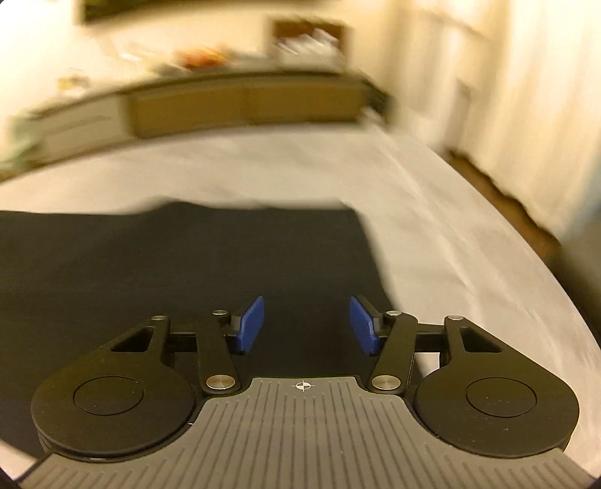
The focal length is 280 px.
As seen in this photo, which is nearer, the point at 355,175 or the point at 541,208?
the point at 355,175

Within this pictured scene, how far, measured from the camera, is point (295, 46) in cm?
107.5

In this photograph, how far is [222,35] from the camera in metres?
1.206

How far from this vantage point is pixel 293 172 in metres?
0.352

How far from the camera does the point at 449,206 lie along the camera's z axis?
326mm

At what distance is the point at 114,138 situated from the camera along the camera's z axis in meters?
1.116

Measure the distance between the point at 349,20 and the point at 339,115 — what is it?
0.678 metres

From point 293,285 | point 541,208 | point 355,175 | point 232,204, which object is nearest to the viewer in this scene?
point 293,285

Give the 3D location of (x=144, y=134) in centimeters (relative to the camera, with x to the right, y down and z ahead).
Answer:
(-79.3, -52.7, 114.1)

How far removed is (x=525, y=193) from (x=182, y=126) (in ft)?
5.915

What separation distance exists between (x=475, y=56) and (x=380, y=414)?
1779 millimetres

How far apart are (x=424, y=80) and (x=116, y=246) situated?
5.274 ft

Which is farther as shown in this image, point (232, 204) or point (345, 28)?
point (345, 28)

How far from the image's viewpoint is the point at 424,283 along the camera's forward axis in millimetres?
233

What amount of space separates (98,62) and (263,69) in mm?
1049

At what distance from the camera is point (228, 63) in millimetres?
1161

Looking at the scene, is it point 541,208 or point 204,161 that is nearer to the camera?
point 204,161

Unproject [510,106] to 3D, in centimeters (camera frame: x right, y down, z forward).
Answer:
(111.7, -73.9, 110.4)

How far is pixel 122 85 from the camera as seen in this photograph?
0.986 metres

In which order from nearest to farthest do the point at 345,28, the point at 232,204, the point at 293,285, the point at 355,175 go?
the point at 293,285
the point at 232,204
the point at 355,175
the point at 345,28

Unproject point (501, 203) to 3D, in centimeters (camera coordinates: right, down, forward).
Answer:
(105.6, -20.9, 125.2)

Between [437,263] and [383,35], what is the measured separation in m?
1.765

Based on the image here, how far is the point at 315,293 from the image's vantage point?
0.714ft
